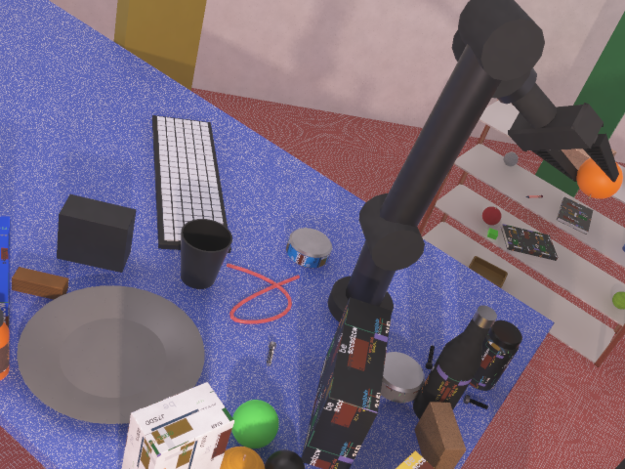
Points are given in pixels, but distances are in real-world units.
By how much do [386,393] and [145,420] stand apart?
1.490ft

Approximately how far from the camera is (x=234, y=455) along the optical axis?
0.916 m

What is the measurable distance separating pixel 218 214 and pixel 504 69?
2.089 ft

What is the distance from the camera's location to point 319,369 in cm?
114.8

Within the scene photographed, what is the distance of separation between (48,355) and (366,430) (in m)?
0.469

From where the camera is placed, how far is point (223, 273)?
1.266m

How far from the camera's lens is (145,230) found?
51.23 inches

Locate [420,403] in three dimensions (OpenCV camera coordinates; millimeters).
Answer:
(172, 268, 1113)

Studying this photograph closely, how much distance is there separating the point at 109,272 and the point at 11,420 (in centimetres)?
31.6

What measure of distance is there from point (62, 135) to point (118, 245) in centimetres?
41.4

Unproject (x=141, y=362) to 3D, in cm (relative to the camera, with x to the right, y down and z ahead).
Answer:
(-25.7, 19.1, 106.6)

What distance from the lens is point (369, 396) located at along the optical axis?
0.934 metres

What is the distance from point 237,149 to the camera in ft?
5.214

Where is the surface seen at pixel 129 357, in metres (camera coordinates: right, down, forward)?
(-0.274, 0.184, 1.067)

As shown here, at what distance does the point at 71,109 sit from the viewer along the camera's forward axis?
153.7 centimetres

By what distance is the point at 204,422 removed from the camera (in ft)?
2.656

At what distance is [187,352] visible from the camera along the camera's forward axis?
109.0 cm
